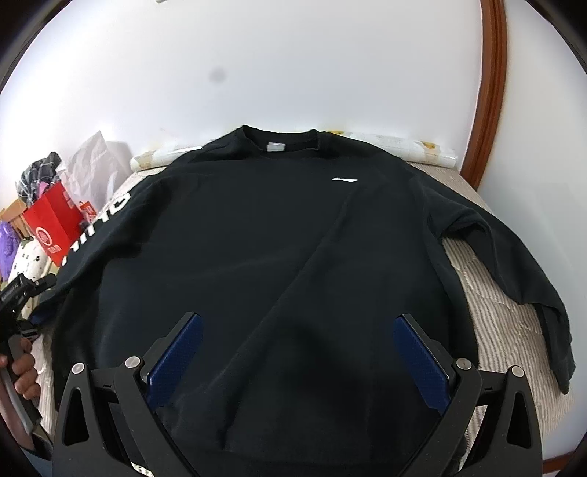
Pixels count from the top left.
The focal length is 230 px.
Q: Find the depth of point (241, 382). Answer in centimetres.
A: 16 cm
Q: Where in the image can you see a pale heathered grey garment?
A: I can't see the pale heathered grey garment here.
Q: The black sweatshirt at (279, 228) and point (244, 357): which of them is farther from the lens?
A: the black sweatshirt at (279, 228)
